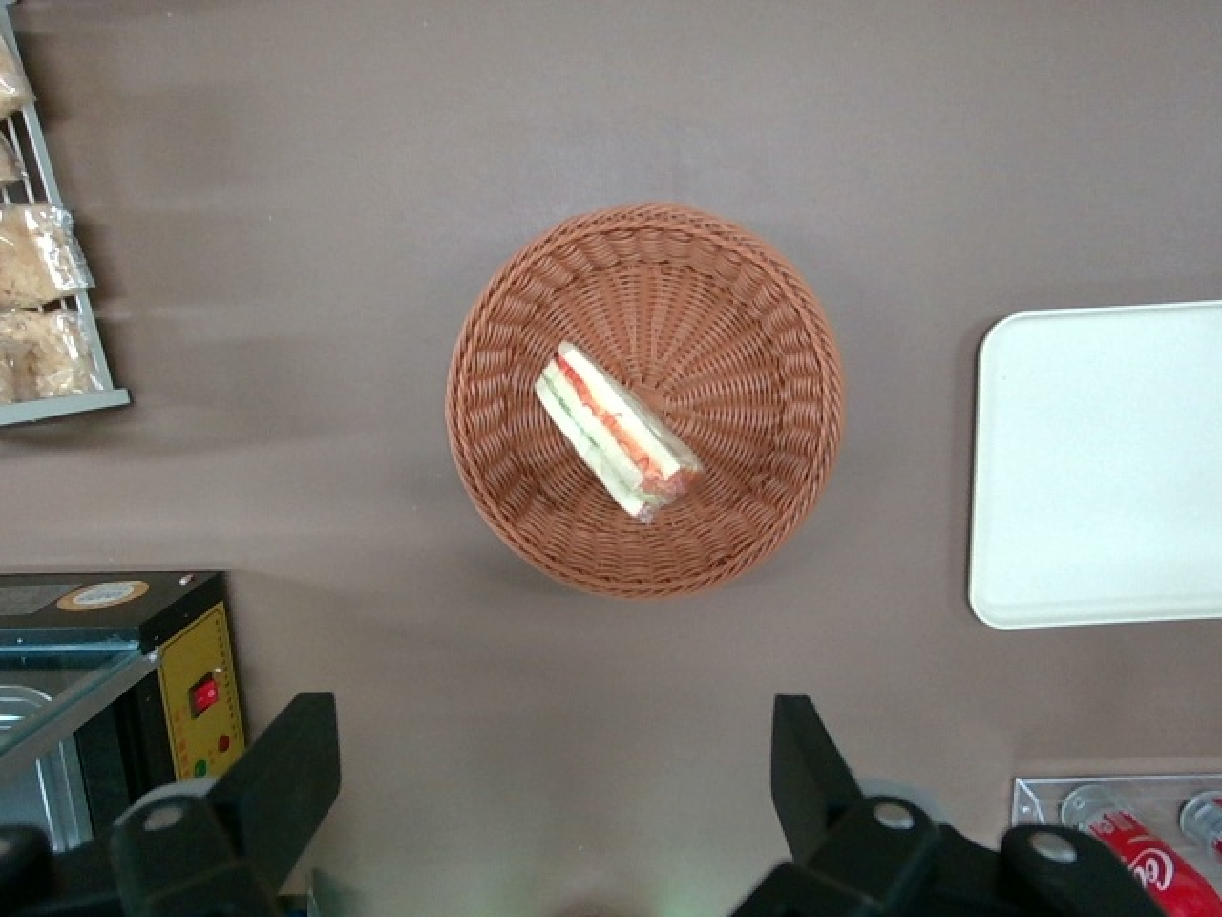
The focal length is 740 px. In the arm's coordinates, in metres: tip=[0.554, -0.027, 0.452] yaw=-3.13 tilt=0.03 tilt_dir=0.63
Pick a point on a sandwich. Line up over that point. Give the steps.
Sandwich: at (617, 428)
Spot straight below the gripper: (608, 451)
Error right in the picture ≈ 0.007 m
Error up in the picture ≈ 0.015 m
Picture right, in the arm's axes = (cos(yaw), sin(yaw)) = (cos(-3.13), sin(-3.13)) = (-1.000, -0.012)
Picture up, in the arm's axes = (-sin(yaw), cos(yaw)) = (0.012, -1.000)
Move = error right * picture right + error up * picture up = 0.007 * (-1.000, -0.012) + 0.015 * (0.012, -1.000) = (-0.007, -0.015) m
Goal = tip + move = (0.554, -0.027) + (-0.007, -0.015) = (0.547, -0.042) m
Distance to move = sqrt((-0.007)^2 + (-0.015)^2) = 0.017 m
Already lined up (within 0.02 m)? 0.017 < 0.02, so yes
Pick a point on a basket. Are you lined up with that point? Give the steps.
Basket: at (766, 308)
Spot straight below the gripper: (608, 451)
Error right in the picture ≈ 0.117 m
Error up in the picture ≈ 0.097 m
Picture right, in the arm's axes = (cos(yaw), sin(yaw)) = (cos(-3.13), sin(-3.13)) = (-1.000, -0.012)
Picture up, in the arm's axes = (-sin(yaw), cos(yaw)) = (0.012, -1.000)
Move = error right * picture right + error up * picture up = 0.117 * (-1.000, -0.012) + 0.097 * (0.012, -1.000) = (-0.116, -0.098) m
Goal = tip + move = (0.554, -0.027) + (-0.116, -0.098) = (0.438, -0.125) m
Distance to move = sqrt((-0.116)^2 + (-0.098)^2) = 0.152 m
Lined up (within 0.02 m)? 0.152 >= 0.02, so no
